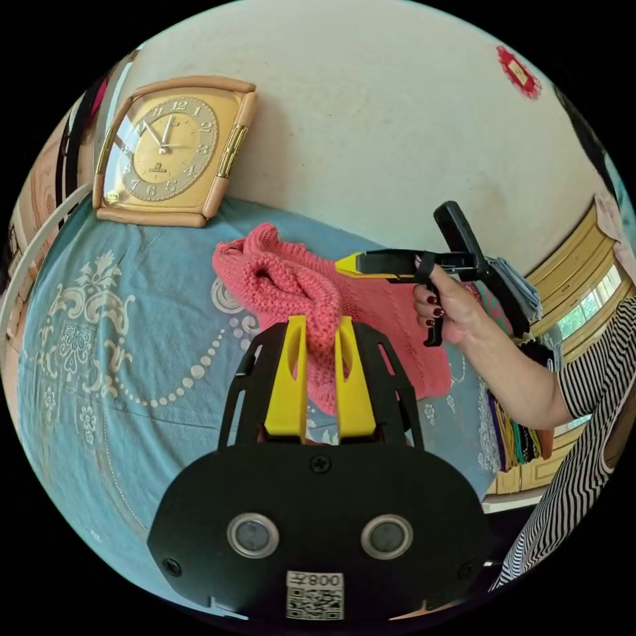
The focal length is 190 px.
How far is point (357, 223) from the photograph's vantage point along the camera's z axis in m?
0.624

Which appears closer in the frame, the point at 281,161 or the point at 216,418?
the point at 216,418

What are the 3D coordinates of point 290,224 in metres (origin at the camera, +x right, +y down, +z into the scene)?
(-0.088, -0.291, 0.501)

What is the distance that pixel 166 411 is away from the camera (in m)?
0.190

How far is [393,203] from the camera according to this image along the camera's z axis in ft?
1.829

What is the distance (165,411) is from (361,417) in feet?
0.919

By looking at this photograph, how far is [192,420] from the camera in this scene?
204 mm

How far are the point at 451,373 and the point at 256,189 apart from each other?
858mm

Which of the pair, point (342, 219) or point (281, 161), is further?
point (342, 219)

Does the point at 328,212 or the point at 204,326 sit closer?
the point at 204,326

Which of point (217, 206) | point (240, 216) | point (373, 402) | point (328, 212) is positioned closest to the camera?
point (373, 402)

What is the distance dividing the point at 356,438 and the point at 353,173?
647 millimetres

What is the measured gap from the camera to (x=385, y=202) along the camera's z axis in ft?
1.810

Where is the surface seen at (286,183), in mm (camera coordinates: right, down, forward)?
(-103, -424, 466)

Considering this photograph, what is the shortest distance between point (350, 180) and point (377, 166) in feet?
0.327

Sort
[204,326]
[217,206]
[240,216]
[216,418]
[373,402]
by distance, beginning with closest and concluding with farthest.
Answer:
[373,402]
[216,418]
[204,326]
[217,206]
[240,216]

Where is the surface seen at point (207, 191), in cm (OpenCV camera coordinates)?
(-27.0, -31.4, 32.4)

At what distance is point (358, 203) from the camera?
1.809 ft

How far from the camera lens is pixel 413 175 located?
459 millimetres

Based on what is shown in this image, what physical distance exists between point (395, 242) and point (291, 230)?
47.4cm

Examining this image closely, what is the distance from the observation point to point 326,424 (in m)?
0.288

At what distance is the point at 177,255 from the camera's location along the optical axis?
303 mm

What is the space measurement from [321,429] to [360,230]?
0.669 metres
